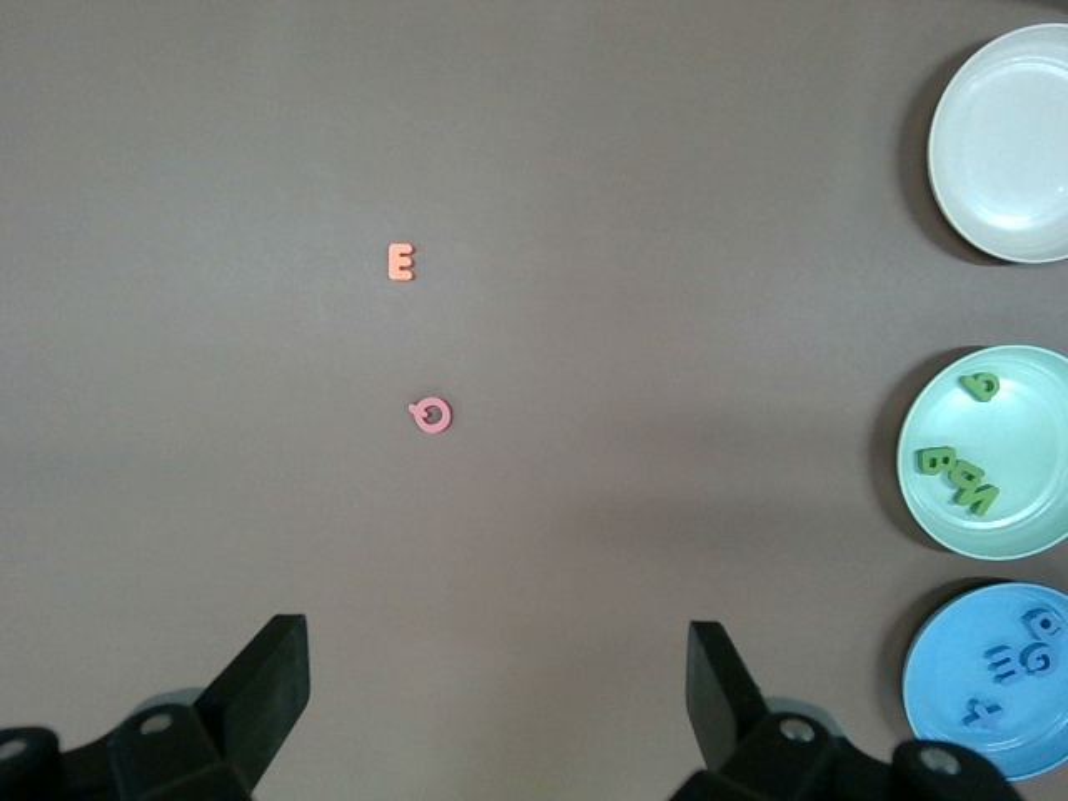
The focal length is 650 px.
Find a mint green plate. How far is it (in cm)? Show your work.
Pixel: (1018, 518)
Opposite edges: (982, 349), (982, 558)
Apparent size = 558 - 349 = 209 px
Actual size ≈ 19.3 cm
Distance from the camera = focal length * actual size / apparent size = 650 * 19.3 / 209 = 60.0 cm
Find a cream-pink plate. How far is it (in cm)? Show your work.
Pixel: (1010, 142)
Opposite edges: (997, 39), (997, 257)
Apparent size = 257 - 39 = 218 px
Actual size ≈ 18.2 cm
Distance from the camera = focal length * actual size / apparent size = 650 * 18.2 / 218 = 54.3 cm
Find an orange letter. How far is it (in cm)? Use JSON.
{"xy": [401, 264], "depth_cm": 57.6}
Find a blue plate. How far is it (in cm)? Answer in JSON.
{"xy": [952, 659], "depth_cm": 62.2}
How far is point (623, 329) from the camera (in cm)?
58.9
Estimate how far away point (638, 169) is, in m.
0.573
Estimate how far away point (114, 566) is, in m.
0.609
